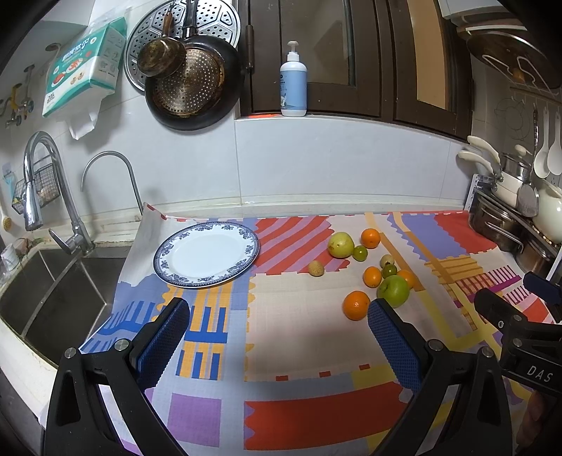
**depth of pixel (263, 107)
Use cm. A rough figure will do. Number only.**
46

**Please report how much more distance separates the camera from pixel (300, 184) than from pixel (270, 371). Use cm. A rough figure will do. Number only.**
28

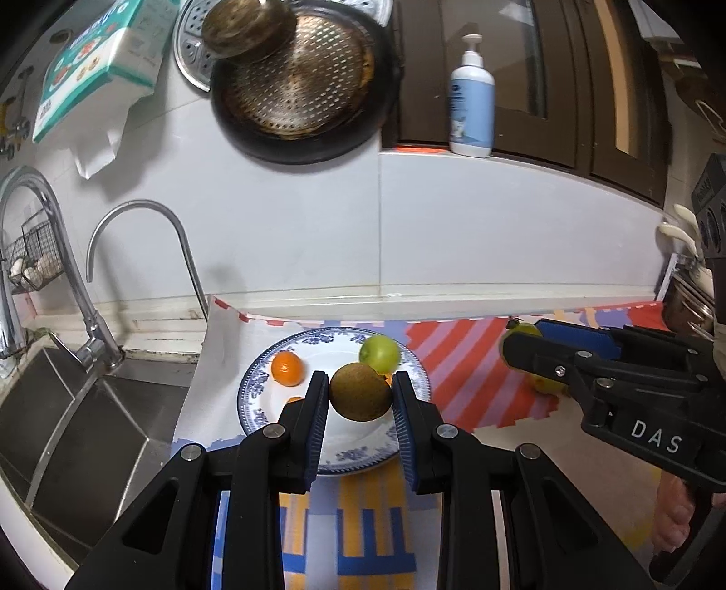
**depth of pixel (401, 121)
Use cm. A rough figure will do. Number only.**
33

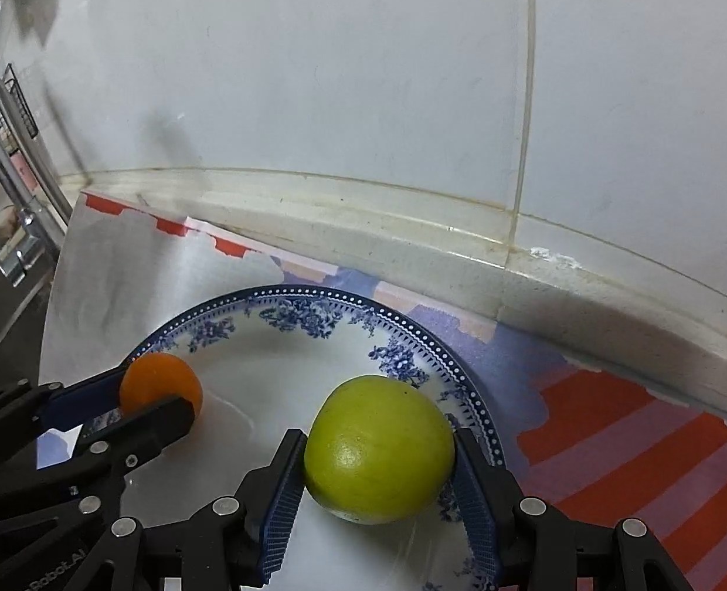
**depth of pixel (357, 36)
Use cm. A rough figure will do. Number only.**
11

